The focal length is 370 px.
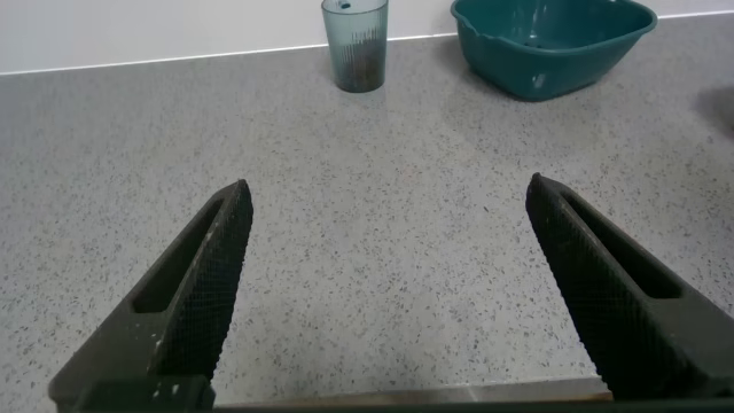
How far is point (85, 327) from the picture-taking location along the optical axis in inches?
11.50

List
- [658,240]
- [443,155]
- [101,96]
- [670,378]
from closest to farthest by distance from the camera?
1. [670,378]
2. [658,240]
3. [443,155]
4. [101,96]

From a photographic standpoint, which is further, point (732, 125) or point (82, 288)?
point (732, 125)

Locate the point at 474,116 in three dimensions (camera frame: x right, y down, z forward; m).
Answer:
(0.142, -0.110, 0.460)

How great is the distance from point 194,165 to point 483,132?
1.115ft

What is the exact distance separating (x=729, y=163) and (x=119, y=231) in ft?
2.029

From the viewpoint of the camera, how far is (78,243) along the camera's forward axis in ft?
1.166

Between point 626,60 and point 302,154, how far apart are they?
1.597ft

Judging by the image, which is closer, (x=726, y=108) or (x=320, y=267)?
(x=320, y=267)

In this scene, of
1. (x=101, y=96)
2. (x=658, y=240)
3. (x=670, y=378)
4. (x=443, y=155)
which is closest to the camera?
(x=670, y=378)

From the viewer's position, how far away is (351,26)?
0.444 meters

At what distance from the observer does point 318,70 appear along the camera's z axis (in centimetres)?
57.3

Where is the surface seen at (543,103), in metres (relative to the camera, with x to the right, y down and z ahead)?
(0.233, -0.129, 0.468)

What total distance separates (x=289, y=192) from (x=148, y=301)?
1.020ft

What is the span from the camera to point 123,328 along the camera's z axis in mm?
71

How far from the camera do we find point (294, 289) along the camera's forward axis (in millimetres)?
304

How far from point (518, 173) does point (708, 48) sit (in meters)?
0.426

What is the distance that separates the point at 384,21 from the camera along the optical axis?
1.500 feet

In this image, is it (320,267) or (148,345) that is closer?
(148,345)

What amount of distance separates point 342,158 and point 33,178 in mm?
364

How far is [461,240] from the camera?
328mm

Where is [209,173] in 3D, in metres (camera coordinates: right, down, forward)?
(-0.169, -0.035, 0.416)

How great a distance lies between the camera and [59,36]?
603 mm
